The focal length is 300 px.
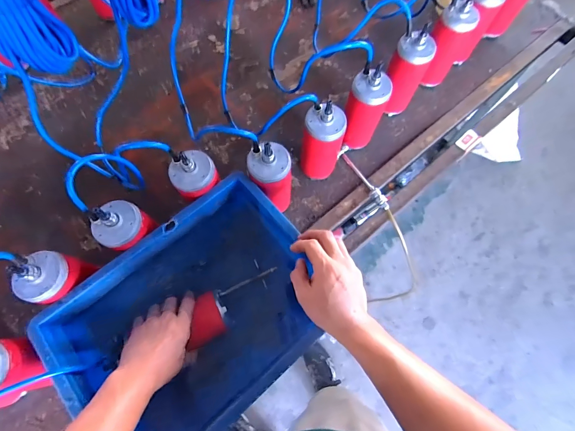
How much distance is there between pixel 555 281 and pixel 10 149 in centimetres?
196.2

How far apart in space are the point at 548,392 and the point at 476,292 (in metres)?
0.447

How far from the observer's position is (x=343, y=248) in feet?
1.492

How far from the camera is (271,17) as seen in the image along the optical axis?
83.6 cm

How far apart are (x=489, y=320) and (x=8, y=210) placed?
5.498ft

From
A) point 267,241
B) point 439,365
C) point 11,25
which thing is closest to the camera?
point 11,25

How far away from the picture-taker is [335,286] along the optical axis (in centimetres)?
39.8

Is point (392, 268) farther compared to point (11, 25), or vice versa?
point (392, 268)

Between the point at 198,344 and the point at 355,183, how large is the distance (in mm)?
453

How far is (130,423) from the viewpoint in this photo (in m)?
0.354

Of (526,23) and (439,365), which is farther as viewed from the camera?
(439,365)

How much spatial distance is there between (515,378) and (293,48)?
150.7cm

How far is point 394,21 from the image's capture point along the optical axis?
2.539 feet

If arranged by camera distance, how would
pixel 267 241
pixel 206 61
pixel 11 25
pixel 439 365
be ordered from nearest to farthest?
pixel 11 25 < pixel 267 241 < pixel 206 61 < pixel 439 365

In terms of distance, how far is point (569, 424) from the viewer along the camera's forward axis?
3.813ft

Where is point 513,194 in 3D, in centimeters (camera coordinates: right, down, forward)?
(109.4, -10.0, 146.8)

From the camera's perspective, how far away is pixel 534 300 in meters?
1.319

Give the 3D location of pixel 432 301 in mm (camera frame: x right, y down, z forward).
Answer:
(623, 372, 1304)

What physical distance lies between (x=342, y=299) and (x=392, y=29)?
735 mm

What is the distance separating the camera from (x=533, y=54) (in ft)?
2.578

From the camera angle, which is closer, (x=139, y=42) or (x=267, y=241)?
(x=267, y=241)

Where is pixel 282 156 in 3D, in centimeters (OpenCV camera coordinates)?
(-0.9, -10.0, 51.0)

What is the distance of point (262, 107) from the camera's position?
0.744 metres
